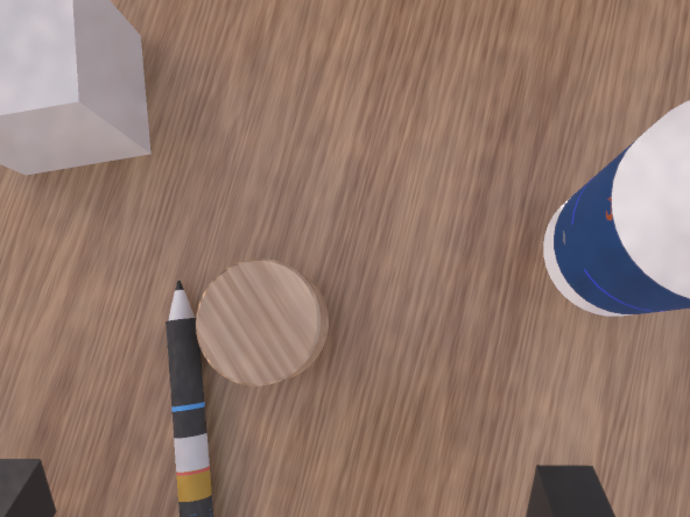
How far forward must the end effector still travel before its fingertips come level with the pen? Answer: 8.4 cm
Tell me the along-axis distance from the gripper's tips to the cylinder. Answer: 9.0 cm
How far do the arm's fingertips sit from the bottle? Answer: 8.8 cm
Is the block less than 7 cm from the gripper's fingertips? Answer: No
